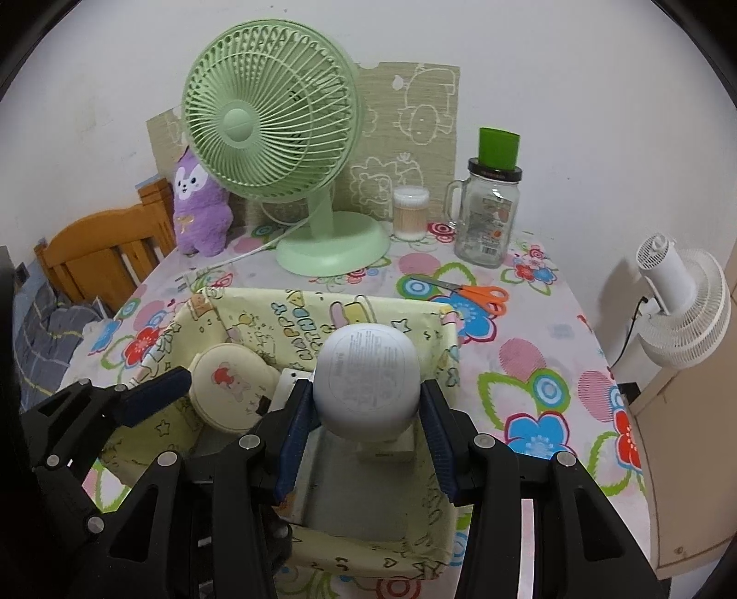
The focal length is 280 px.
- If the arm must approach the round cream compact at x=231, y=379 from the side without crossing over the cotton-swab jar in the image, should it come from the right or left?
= left
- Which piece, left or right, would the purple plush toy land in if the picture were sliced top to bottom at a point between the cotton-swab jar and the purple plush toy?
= left
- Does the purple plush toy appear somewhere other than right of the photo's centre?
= yes
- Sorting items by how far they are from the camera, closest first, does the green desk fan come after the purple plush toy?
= no
